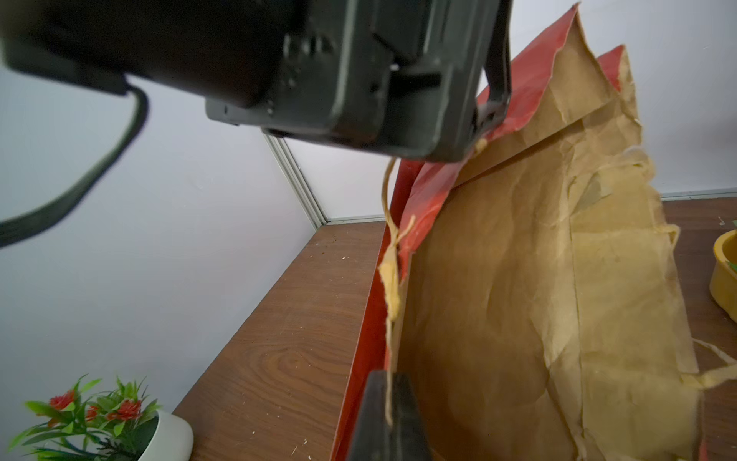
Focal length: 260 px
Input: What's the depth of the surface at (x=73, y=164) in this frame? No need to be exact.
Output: 15 in
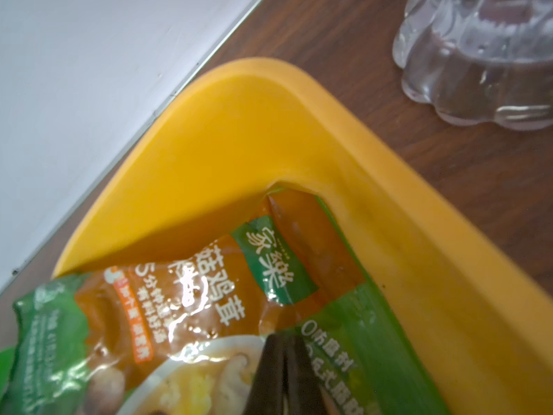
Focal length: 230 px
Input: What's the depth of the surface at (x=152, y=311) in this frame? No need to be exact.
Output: 4 in
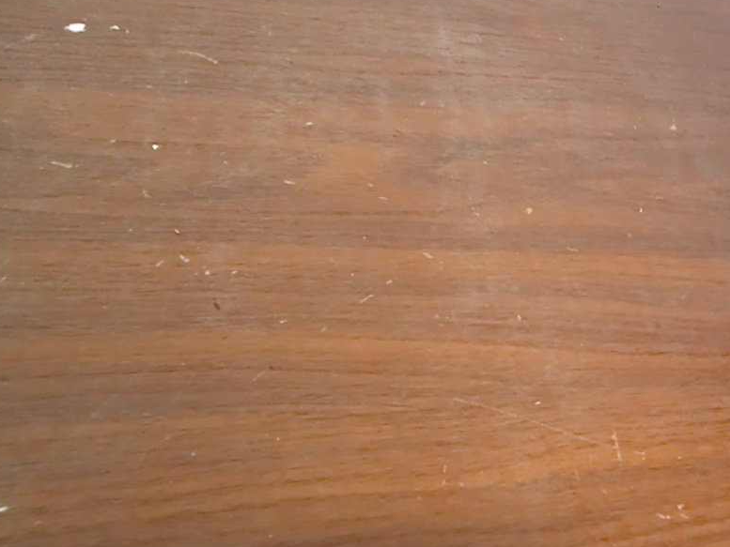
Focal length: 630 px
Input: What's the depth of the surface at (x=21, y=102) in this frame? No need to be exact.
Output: 10 in
